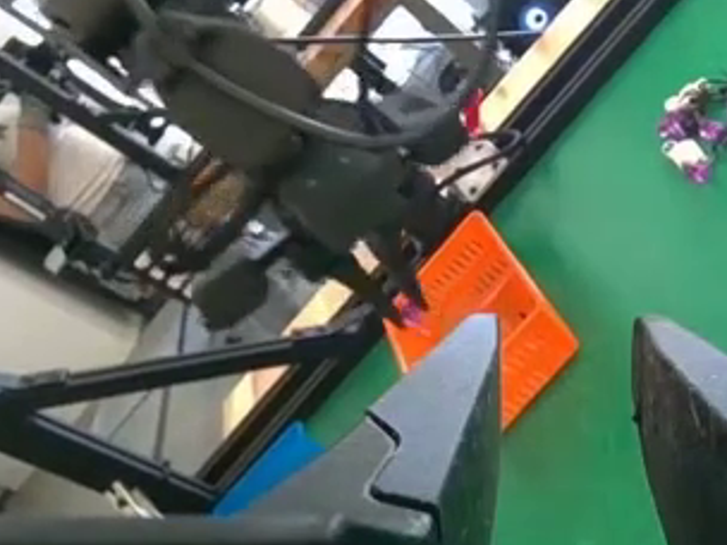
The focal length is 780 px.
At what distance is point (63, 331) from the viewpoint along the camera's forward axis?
4.145 metres

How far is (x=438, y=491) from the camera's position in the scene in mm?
62

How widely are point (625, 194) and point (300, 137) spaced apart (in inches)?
10.32

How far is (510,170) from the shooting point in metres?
0.686

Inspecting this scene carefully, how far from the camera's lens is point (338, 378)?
751mm

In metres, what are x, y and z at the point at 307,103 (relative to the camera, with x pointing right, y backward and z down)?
(-0.026, -0.390, -0.083)

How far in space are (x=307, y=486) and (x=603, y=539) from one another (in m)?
0.388

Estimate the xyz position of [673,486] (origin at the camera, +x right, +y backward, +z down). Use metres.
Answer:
(0.035, -0.086, 0.025)

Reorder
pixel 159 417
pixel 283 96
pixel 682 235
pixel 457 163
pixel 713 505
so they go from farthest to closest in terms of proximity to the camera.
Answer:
pixel 159 417 → pixel 457 163 → pixel 682 235 → pixel 283 96 → pixel 713 505

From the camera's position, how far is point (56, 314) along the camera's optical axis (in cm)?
412.3

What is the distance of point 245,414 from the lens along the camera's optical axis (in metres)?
0.853

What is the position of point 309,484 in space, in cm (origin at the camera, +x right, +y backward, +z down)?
(-0.4, -6.6, 1.7)

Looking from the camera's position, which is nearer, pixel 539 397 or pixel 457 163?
pixel 539 397

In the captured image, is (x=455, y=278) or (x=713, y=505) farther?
(x=455, y=278)

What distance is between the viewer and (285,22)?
1999mm

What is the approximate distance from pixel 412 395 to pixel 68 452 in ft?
2.352

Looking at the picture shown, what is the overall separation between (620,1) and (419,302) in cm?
37.3

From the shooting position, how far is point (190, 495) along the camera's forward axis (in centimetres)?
76.9

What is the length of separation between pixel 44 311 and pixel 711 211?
4039 mm

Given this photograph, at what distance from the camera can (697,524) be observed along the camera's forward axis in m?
0.079

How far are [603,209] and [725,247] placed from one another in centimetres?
13.1

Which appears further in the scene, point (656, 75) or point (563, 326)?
point (656, 75)

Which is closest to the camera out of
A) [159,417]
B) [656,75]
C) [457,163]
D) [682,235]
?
[682,235]
